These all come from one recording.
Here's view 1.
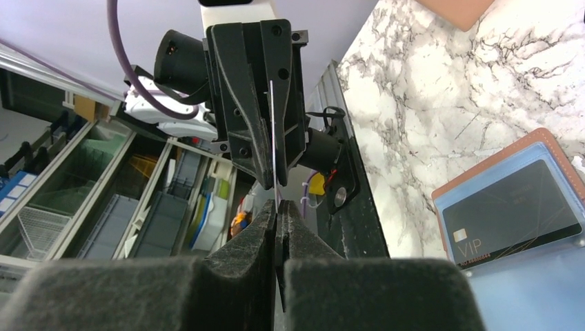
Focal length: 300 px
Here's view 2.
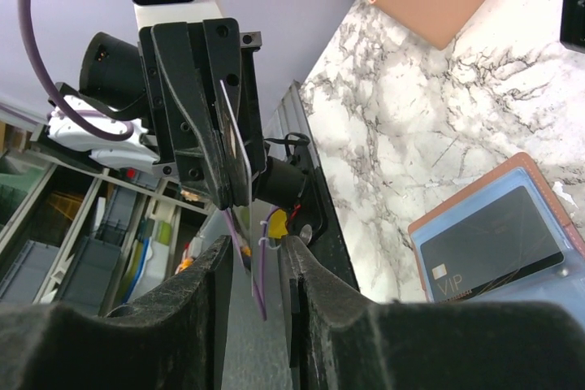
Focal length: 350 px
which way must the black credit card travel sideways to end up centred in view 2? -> Left.
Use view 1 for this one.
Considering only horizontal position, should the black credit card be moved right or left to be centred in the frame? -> Left.
